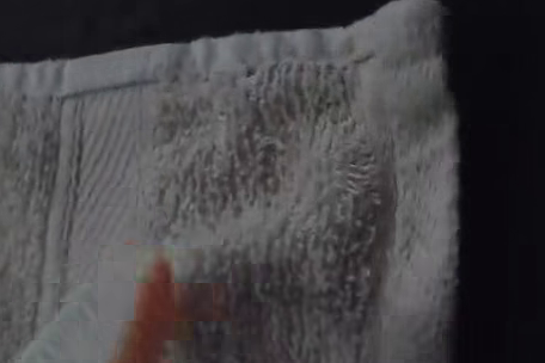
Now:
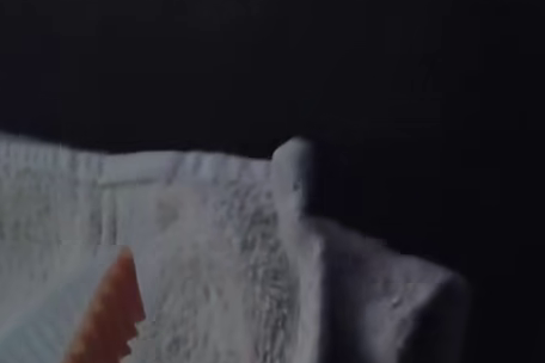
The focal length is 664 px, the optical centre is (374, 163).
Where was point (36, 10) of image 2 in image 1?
out of view
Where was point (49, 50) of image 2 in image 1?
out of view
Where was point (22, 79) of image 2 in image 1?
out of view
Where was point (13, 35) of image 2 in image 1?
out of view
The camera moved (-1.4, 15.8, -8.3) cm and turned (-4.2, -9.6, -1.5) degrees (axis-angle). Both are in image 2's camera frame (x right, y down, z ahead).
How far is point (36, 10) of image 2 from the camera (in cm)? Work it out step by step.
Same point in image 1: out of view, so can't triangulate
Depth ≈ 24.5 cm
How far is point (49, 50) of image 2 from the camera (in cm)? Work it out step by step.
Same point in image 1: out of view, so can't triangulate
Depth ≈ 23.6 cm
